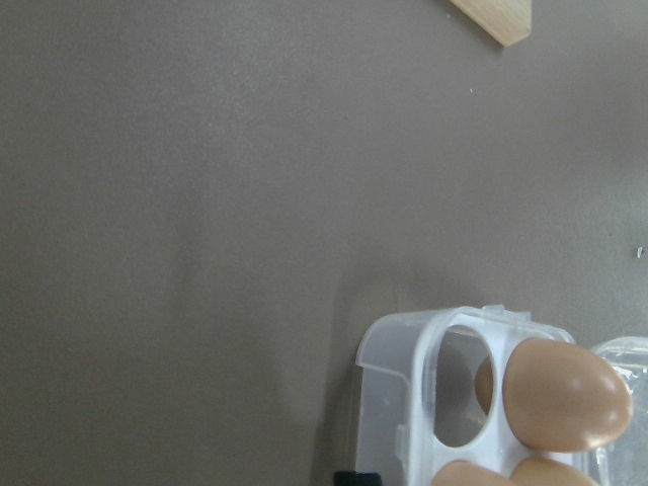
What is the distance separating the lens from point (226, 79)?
162 millimetres

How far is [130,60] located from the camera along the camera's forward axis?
0.143m

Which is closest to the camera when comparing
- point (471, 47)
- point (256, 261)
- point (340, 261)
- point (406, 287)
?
point (256, 261)

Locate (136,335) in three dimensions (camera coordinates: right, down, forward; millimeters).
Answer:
(-53, 25, 133)

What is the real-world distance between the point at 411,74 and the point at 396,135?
35mm

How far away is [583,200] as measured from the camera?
31.6 centimetres

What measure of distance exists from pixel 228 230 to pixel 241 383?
1.95 inches

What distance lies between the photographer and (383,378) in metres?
0.166

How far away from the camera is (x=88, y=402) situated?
0.124m

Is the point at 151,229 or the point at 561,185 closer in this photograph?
the point at 151,229

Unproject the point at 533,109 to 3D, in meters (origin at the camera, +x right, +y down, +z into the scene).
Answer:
(0.128, -0.084, 0.289)

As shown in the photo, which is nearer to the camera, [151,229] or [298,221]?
[151,229]

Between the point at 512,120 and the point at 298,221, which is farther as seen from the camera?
the point at 512,120

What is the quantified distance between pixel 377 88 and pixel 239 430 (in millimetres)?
149

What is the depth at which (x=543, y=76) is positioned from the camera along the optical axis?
0.995 ft

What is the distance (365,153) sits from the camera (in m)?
0.197

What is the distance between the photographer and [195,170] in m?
0.151

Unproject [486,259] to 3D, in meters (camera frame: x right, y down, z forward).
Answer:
(0.083, 0.007, 0.240)

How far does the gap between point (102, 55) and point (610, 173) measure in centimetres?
34.8

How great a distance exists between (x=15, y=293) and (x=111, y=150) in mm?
46

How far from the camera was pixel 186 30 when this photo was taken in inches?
6.11

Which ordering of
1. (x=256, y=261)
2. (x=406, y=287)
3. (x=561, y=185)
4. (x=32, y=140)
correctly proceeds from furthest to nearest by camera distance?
(x=561, y=185) > (x=406, y=287) > (x=256, y=261) > (x=32, y=140)

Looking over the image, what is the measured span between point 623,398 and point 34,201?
19.8cm
